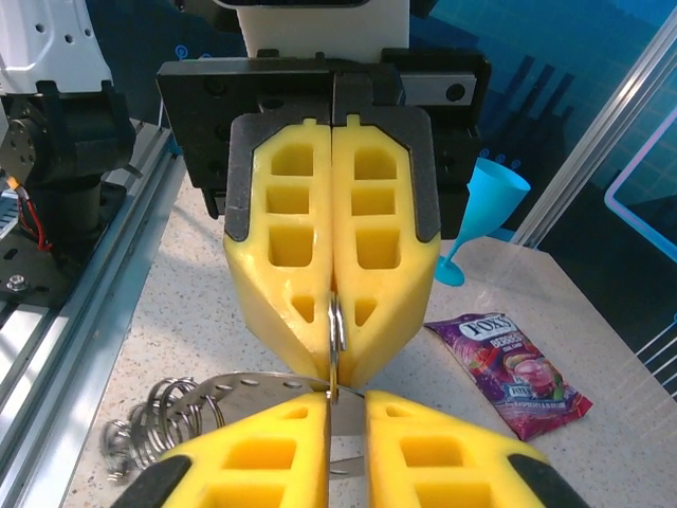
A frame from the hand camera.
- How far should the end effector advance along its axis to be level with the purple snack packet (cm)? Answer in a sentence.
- The axial distance from the jaws to the purple snack packet is 25.7 cm.
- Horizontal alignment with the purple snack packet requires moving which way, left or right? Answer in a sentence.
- In the photo, the purple snack packet is found to the right of the gripper.
